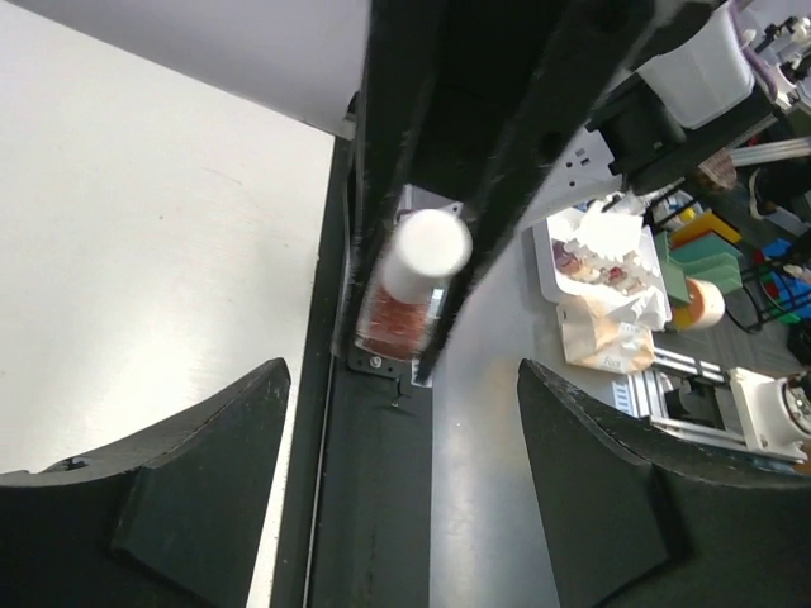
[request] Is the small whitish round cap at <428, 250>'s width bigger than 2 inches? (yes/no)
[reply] No.
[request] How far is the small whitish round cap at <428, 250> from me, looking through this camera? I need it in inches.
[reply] Roughly 4.8 inches.
